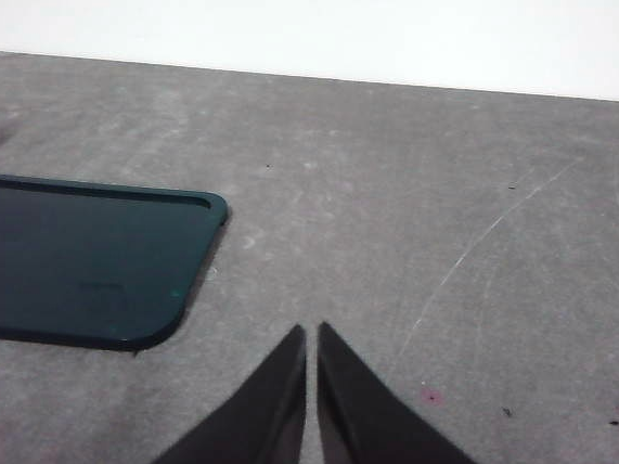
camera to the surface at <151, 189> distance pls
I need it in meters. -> 0.401m from the camera.
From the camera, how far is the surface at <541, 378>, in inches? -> Around 10.4in.
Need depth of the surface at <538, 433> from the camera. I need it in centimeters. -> 23.7cm, roughly.
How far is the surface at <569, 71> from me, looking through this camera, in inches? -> Its depth is about 25.3in.
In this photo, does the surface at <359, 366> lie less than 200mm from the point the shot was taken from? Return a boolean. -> true
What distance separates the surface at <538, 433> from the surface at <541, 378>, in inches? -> ~1.4in
